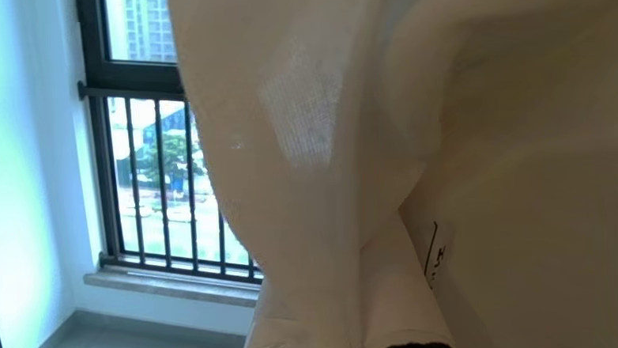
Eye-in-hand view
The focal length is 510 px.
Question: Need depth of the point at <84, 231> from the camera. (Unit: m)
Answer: 2.05 m

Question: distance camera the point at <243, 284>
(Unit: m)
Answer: 2.15 m

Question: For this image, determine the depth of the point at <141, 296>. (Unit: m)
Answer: 2.14 m

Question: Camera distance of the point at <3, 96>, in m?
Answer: 1.70 m

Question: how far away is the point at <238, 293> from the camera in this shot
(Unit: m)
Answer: 2.11 m

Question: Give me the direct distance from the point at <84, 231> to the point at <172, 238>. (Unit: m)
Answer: 0.36 m

